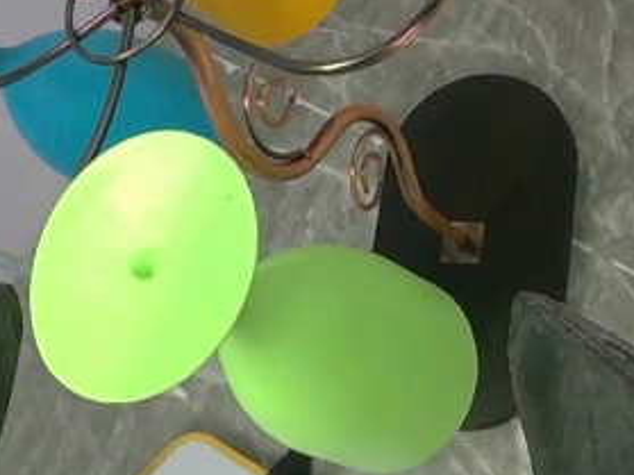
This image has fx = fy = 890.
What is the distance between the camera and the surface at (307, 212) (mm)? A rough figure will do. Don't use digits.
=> Six hundred twenty-six millimetres.
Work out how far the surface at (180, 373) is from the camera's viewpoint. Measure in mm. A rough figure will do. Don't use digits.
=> Two hundred twenty-five millimetres.
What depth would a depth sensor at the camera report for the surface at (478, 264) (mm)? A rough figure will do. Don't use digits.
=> Five hundred thirty-four millimetres.
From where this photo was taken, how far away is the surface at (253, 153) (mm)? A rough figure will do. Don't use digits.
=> Three hundred fifty-eight millimetres.
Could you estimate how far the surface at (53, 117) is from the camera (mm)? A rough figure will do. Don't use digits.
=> Three hundred ninety-five millimetres.
